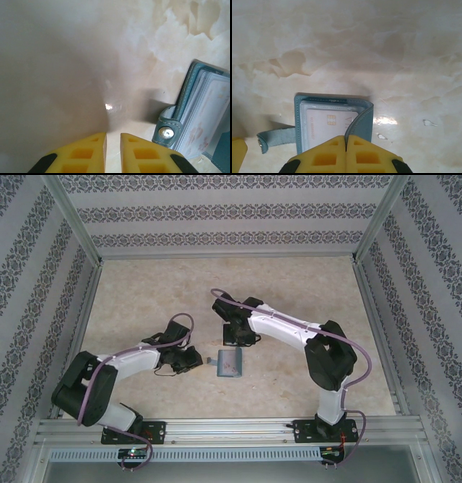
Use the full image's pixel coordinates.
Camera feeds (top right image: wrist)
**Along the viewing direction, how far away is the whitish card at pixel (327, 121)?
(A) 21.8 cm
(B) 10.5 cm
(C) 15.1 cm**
(C)

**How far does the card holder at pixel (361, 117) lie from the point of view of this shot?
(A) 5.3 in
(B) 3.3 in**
(A)

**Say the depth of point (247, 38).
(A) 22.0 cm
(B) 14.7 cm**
(B)

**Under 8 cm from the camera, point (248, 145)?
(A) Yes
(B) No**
(B)

